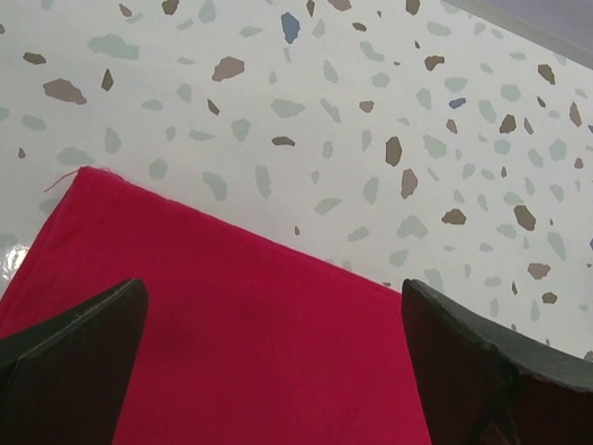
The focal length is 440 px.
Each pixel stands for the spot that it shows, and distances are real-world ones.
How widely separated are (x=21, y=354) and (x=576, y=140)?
1.283 feet

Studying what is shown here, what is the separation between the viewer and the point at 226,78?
0.840 ft

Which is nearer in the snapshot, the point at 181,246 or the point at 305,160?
the point at 181,246

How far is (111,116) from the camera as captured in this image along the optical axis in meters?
0.230

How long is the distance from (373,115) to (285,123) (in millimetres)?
62

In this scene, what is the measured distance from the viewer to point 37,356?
0.277 ft

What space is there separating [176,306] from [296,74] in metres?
0.156

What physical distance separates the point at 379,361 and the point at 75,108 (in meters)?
0.216

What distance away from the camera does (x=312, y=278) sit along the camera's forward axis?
0.249 meters

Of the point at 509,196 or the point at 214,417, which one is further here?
the point at 509,196

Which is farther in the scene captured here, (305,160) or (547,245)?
(547,245)

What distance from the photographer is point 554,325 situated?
0.303m

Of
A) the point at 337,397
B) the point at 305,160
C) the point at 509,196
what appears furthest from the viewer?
the point at 509,196

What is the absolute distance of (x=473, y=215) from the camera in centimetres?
29.7

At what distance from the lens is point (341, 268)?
256 millimetres

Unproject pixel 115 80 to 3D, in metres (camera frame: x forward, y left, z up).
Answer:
(0.234, 0.098, 0.077)

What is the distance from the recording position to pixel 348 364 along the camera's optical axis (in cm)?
24.8

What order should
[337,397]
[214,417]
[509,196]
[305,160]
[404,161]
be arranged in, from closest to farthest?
[214,417] < [337,397] < [305,160] < [404,161] < [509,196]

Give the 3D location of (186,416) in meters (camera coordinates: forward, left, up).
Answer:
(0.215, 0.054, -0.095)

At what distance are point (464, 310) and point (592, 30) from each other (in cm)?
37.9

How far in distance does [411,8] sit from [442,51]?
38 mm

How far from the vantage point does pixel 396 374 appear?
0.256 metres

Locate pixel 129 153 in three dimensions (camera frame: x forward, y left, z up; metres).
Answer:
(0.230, 0.088, 0.036)
